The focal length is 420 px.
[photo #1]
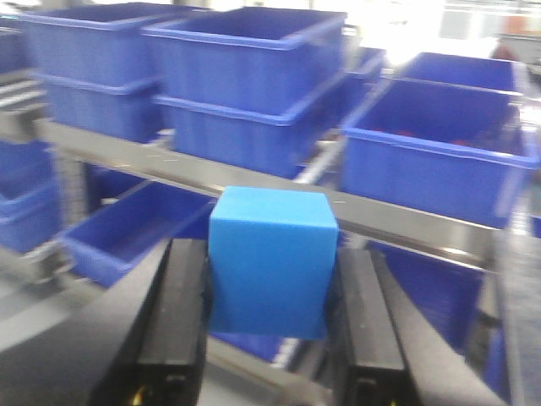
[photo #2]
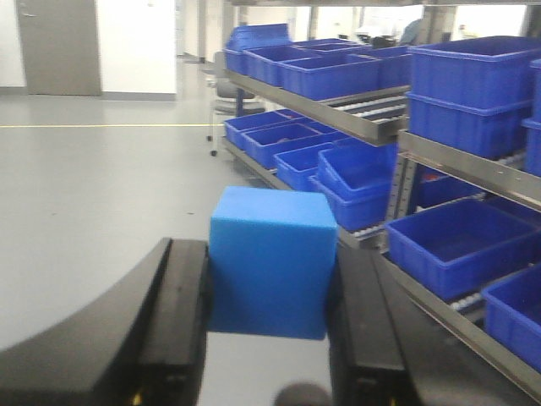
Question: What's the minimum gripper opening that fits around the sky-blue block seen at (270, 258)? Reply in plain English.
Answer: I'd put it at 3.1 centimetres.

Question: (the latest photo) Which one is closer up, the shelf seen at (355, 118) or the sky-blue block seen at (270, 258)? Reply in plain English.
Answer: That would be the sky-blue block.

